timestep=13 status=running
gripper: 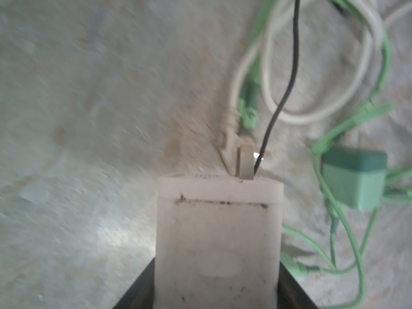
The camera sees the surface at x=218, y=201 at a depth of 2.5 inches.
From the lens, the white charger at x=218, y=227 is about 2.5 inches away.
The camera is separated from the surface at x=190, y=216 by 2.5 inches.
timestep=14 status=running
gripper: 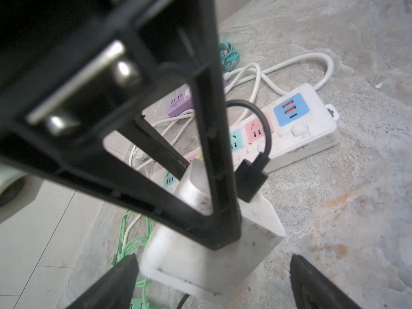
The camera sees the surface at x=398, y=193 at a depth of 5.4 inches.
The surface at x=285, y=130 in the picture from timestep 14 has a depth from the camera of 7.9 inches.
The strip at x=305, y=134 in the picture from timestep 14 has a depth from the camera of 7.2 inches.
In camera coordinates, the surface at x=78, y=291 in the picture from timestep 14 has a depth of 15.4 inches.
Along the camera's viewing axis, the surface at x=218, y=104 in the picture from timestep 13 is 5.6 inches out.
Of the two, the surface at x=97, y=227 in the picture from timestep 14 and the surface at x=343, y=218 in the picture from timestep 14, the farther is the surface at x=97, y=227 in the picture from timestep 14.
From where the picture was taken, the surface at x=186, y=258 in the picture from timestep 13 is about 2.5 inches away.
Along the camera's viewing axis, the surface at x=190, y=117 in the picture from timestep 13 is 5.5 inches out.
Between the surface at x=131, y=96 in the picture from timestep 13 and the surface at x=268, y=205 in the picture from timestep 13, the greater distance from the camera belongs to the surface at x=131, y=96 in the picture from timestep 13.
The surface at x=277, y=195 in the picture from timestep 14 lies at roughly 7.9 inches from the camera.
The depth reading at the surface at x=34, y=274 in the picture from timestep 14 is 16.9 inches.
